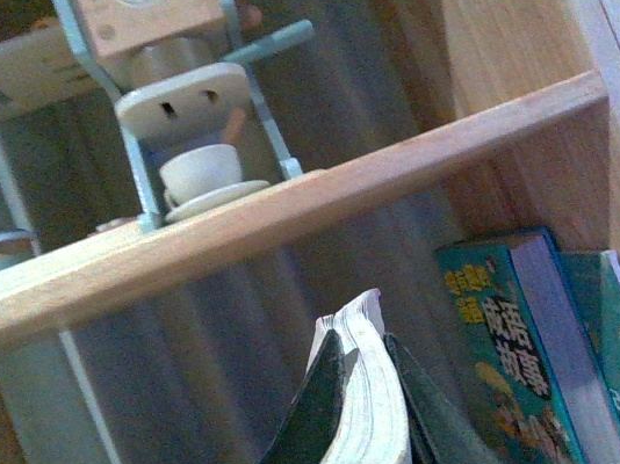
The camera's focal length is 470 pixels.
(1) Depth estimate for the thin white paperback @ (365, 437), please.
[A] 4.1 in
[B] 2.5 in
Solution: B
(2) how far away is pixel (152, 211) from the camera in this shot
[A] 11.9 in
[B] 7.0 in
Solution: A
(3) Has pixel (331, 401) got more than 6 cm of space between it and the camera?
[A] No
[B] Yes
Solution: B
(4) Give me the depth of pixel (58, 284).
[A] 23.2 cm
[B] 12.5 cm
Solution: A
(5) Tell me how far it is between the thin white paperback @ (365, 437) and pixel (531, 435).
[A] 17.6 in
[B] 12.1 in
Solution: A
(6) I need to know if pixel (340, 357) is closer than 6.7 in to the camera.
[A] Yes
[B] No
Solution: A
